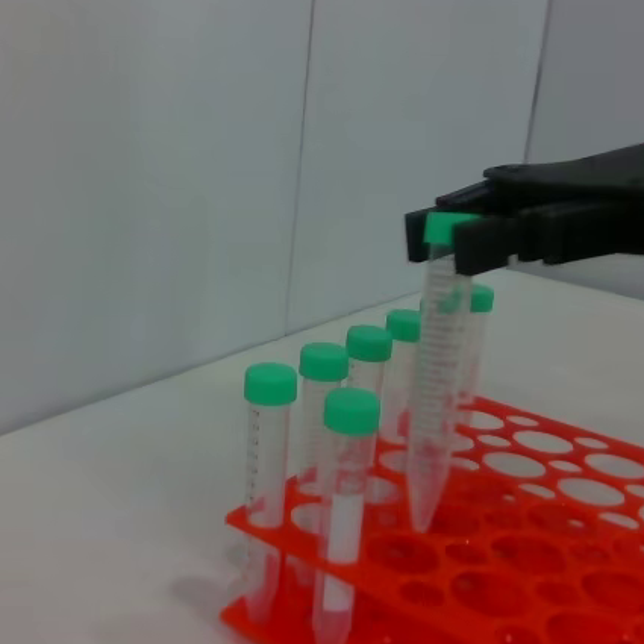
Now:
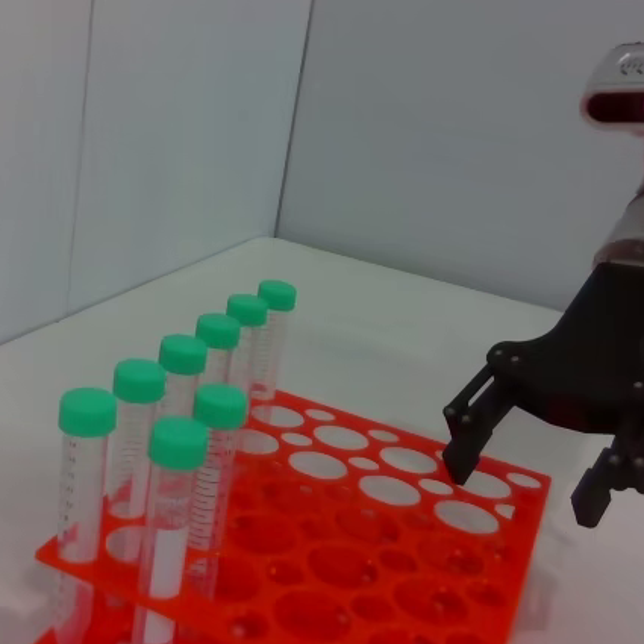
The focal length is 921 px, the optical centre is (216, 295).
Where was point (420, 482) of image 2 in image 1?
[627, 487]
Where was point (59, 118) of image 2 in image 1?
[272, 148]
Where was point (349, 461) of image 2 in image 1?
[549, 463]
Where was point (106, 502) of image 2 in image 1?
[295, 480]
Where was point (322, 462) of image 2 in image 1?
[518, 463]
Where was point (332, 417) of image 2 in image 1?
[535, 423]
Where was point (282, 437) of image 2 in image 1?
[479, 438]
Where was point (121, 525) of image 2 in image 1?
[308, 501]
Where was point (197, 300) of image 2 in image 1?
hidden
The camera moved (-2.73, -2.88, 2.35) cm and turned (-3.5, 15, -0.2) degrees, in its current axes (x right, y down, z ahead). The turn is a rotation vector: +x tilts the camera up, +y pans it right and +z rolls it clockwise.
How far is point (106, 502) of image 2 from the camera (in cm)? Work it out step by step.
Match in image 1: (295, 480)
Lens distortion: small
With the camera's turn undone = (295, 480) rotated by (3.5, -15, 0.2) degrees = (52, 424)
Shift in y = 424 - 502 = -78 px
Pixels from centre = 424 - 295 = 129 px
Depth = (focal length · move down - pixels from centre · move ahead) / shift = (921 · (-2.88) - 129 · 2.35) / (-78) = (-2652.48 - 303.15) / (-78) = -2955.63 / (-78) = 37.9 cm
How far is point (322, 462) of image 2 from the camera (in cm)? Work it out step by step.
Match in image 1: (518, 463)
Lens distortion: small
With the camera's turn undone = (518, 463) rotated by (3.5, -15, 0.2) degrees = (265, 399)
Shift in y = 399 - 462 = -63 px
Pixels from centre = 399 - 295 = 104 px
Depth = (focal length · move down - pixels from centre · move ahead) / shift = (921 · (-2.88) - 104 · 2.35) / (-63) = (-2652.48 - 244.4) / (-63) = -2896.88 / (-63) = 46.0 cm
